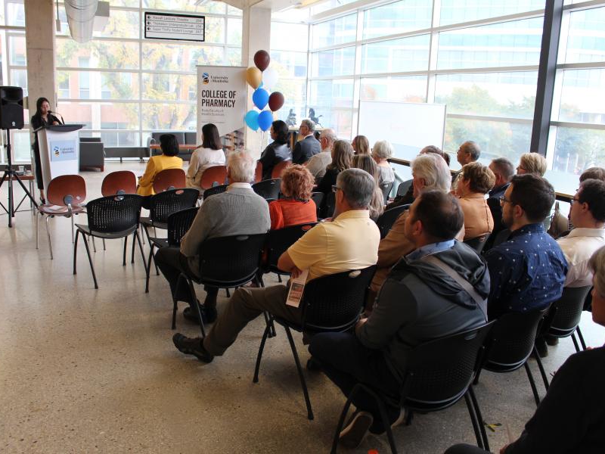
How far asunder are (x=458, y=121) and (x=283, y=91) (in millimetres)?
7482

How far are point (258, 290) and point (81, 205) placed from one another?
3249 mm

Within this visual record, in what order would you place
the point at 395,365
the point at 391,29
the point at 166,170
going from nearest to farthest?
the point at 395,365
the point at 166,170
the point at 391,29

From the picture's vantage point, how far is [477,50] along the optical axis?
28.8ft

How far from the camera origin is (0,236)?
19.7 ft

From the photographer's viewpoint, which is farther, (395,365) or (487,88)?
(487,88)

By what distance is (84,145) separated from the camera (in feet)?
37.6

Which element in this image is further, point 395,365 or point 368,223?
point 368,223

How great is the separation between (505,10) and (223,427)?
24.9ft

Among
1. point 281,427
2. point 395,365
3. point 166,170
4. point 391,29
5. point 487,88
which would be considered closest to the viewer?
point 395,365

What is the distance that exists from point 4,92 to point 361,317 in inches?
245

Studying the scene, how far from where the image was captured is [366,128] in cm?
1080

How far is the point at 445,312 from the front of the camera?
6.80 feet

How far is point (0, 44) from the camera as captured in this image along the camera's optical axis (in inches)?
485

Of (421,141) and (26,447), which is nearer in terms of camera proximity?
(26,447)

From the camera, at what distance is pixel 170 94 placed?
14.4m

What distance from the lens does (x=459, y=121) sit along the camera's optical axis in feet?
30.1

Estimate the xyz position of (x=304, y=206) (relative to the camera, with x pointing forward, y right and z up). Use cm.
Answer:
(371, 1, 14)

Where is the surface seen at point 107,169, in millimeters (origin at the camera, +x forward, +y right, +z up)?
(12185, -4451, 1300)

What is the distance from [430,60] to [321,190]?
18.9 feet

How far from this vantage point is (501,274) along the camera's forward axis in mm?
2485

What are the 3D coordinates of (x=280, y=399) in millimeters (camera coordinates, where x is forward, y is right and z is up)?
(2927, -118, -937)

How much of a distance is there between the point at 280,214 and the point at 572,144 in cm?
491
